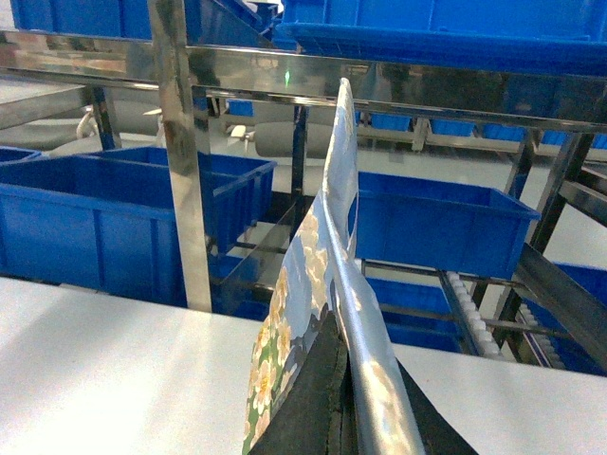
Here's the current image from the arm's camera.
The image puts the spot at pixel (x=295, y=403) at a depth of 68 mm.
The estimated depth of the flower gift bag seen at (x=318, y=284) from the camera is 120 mm.
Relative to the camera, the spot at pixel (x=99, y=341) sits at a depth of 495 mm.
From the viewpoint of this photo, the spot at pixel (x=19, y=290) is 569 mm away.
From the look of it, the spot at pixel (x=537, y=260) is 917 mm from the camera.
The spot at pixel (x=168, y=21) sits 367 mm from the camera.
Taking the spot at pixel (x=480, y=426) as the reference, the spot at pixel (x=590, y=320) is farther away by 283 mm.
